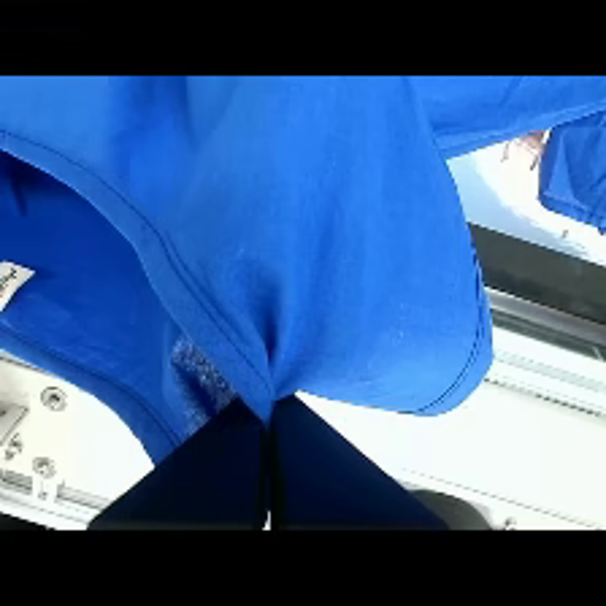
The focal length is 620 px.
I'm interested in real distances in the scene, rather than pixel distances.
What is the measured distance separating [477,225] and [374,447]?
174 mm

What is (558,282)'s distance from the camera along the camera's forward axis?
37.3 cm

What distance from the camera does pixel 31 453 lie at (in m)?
0.499

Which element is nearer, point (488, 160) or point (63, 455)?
point (488, 160)

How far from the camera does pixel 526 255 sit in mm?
368

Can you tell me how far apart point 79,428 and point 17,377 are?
6.1 centimetres

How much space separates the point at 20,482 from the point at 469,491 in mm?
357

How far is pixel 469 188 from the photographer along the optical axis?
0.353 m

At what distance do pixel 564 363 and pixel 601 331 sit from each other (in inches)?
1.17

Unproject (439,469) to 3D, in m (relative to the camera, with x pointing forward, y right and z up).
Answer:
(0.449, 0.128, -0.096)

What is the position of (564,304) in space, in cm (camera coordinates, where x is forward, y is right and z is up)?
(37.9, 18.4, 1.9)

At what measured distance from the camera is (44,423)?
19.03 inches

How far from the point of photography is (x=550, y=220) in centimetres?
35.6

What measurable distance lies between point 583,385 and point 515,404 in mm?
43

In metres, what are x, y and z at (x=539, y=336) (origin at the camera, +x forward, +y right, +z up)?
(0.391, 0.174, 0.000)

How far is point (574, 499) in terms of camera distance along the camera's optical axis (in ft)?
1.451

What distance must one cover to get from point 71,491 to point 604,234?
42.6 cm

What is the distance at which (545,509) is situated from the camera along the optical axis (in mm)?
450

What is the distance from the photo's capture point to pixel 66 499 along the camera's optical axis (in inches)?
20.29
